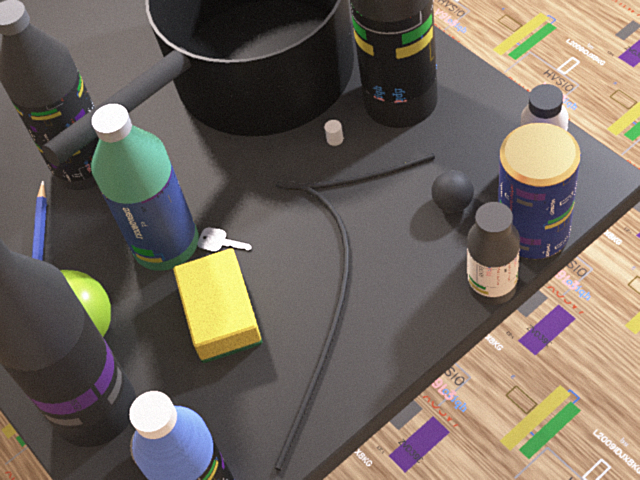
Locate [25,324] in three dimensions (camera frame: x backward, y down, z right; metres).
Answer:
(-0.759, 0.060, -0.210)

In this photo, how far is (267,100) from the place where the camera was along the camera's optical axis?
104.2 cm

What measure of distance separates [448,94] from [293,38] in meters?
0.19

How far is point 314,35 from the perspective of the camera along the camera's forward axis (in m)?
1.00

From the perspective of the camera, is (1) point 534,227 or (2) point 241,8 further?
(2) point 241,8

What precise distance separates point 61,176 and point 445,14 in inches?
44.62

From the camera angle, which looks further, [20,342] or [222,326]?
[222,326]

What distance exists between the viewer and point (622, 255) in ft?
5.53

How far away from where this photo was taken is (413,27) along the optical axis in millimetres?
960

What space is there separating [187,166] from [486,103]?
1.016 feet

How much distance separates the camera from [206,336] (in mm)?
928

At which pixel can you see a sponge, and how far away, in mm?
(217, 306), 943 mm

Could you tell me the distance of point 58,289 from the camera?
2.553 ft

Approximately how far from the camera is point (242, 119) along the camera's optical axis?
3.501 feet

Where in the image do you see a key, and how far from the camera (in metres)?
(217,241), 1.021 metres

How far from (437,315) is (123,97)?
346mm

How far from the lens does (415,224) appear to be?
1.01m

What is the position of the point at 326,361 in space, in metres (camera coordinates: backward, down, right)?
(-0.940, 0.107, 0.006)

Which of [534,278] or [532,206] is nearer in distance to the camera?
[532,206]
